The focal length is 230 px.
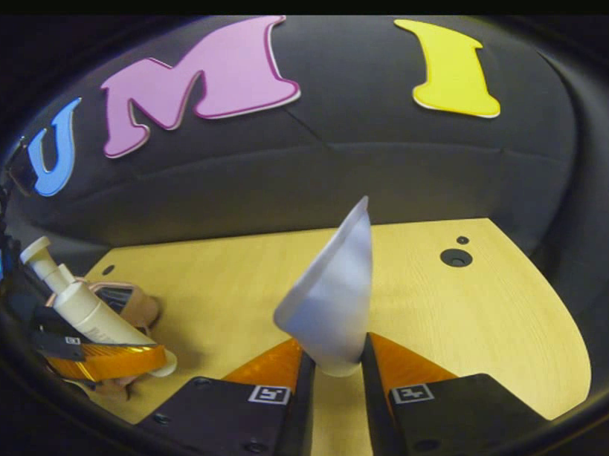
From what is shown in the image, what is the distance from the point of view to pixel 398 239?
37.7cm

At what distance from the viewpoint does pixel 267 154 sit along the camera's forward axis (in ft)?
1.152

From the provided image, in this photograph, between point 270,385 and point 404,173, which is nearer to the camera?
point 270,385

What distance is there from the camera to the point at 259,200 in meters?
0.419

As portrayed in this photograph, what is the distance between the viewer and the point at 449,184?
0.353 metres

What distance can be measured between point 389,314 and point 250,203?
0.326 metres

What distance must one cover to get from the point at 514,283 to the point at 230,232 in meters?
0.565

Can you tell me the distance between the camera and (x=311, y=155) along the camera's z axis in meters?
0.351

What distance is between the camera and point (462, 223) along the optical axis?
0.393m

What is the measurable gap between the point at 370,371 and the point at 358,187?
0.350 meters

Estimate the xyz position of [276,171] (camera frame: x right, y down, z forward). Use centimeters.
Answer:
(-5.0, -11.1, 37.5)

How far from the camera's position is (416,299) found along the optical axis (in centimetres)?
25.4

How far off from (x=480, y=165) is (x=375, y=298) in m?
0.349

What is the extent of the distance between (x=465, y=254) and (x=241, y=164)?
425 millimetres

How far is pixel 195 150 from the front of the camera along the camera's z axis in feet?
1.107

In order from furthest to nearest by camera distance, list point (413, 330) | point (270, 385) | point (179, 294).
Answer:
point (179, 294) > point (413, 330) > point (270, 385)

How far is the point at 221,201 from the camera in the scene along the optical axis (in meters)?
0.422

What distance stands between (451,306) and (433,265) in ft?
0.296

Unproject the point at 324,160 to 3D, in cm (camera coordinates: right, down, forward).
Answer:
(2.9, -12.7, 35.6)

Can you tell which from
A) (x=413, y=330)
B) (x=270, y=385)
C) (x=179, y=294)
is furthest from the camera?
(x=179, y=294)

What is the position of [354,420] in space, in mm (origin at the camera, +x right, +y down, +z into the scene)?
(38, 201, 126)

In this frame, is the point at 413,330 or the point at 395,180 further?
the point at 395,180
